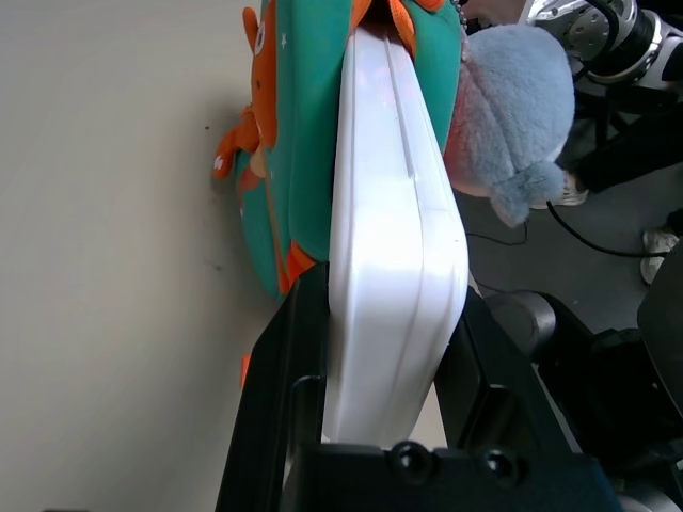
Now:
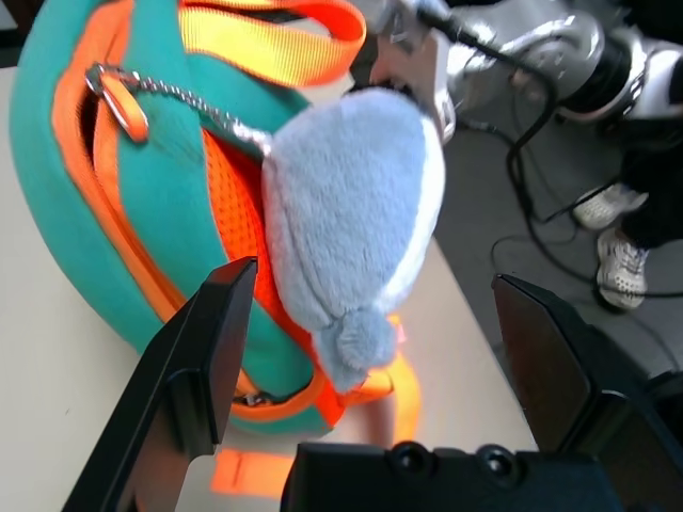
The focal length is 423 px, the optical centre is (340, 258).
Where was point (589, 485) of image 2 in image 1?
on the gripper
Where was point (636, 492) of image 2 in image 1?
on the gripper
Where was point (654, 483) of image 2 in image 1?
on the gripper
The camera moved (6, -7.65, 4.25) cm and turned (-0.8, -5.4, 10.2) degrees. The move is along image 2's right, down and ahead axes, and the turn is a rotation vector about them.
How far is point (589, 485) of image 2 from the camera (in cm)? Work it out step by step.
In image 1: it moves with the camera, so can't triangulate
Depth by eye ≈ 5.8 cm
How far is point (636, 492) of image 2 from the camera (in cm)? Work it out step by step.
In image 1: it moves with the camera, so can't triangulate
Depth by eye ≈ 7.1 cm
